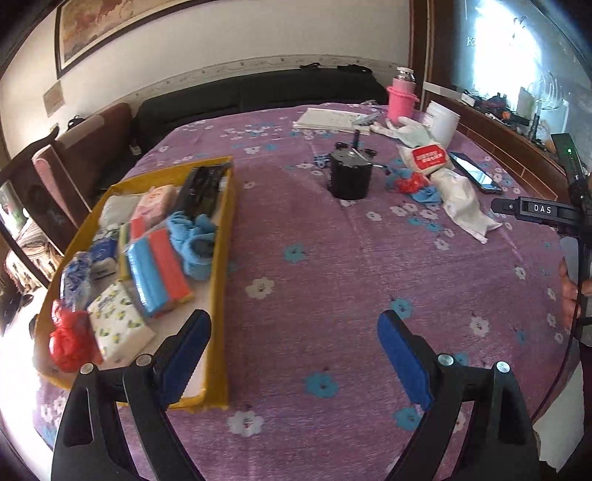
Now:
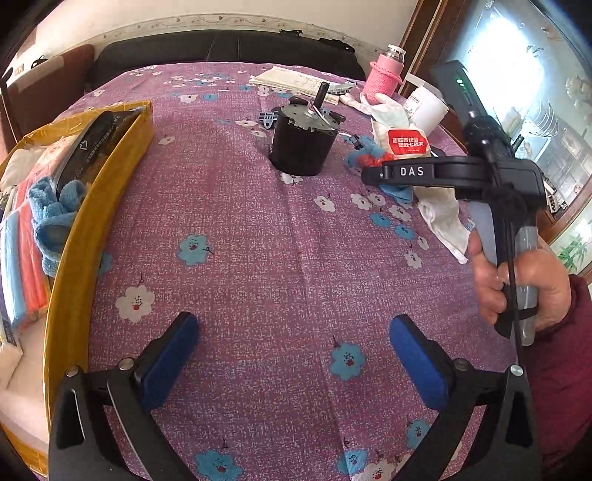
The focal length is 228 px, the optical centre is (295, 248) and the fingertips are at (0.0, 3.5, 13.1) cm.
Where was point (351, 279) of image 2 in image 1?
[397, 260]
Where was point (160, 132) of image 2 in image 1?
[241, 179]
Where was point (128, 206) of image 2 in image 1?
[238, 230]
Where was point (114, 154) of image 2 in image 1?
[226, 197]
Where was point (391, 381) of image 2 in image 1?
[433, 322]
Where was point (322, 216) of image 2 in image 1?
[373, 224]
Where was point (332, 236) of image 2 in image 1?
[382, 236]
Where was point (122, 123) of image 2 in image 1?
[217, 174]
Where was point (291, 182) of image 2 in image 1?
[348, 205]
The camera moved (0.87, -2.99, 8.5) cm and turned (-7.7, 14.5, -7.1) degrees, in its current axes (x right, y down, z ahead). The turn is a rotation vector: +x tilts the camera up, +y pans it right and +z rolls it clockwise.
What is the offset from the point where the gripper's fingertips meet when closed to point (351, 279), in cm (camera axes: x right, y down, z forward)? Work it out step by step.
Same point in image 1: (397, 260)
Lens distortion: small
With the camera's turn undone = (397, 260) rotated by (7.7, -14.5, 7.1) degrees = (333, 238)
Shift in y = 238 − 279 = -41 px
Pixels from centre = 238 − 248 = -10 px
Depth = (focal length × move down − pixels from centre × move ahead) ÷ shift = (228 × (-2.99) − (-10) × 8.5) ÷ (-41) = (-681.72 − (-85)) ÷ (-41) = -596.72 ÷ (-41) = 14.6 cm
Right of the camera = (x − centre x) × depth ÷ focal length = (351 − 295) × 14.6 ÷ 228 = 3.6 cm
Down from the camera = (y − centre y) × depth ÷ focal length = (279 − 248) × 14.6 ÷ 228 = 2.0 cm
Offset = (right, down, depth) − fingertips = (3.6, 2.0, 14.6) − (0.0, 3.5, 13.1) = (3.6, -1.5, 1.5) cm
Between the fingers? no
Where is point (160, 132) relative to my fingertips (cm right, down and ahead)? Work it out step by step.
Same point in image 1: (241, 179)
Lens distortion: too large to triangulate
Estimated depth ≈ 20.6 cm
Right of the camera ≈ -15.7 cm
Down from the camera ≈ -13.5 cm
Offset = (right, down, depth) − fingertips = (-15.7, -13.5, 20.6) − (0.0, 3.5, 13.1) = (-15.7, -17.0, 7.5) cm
Between the fingers? no
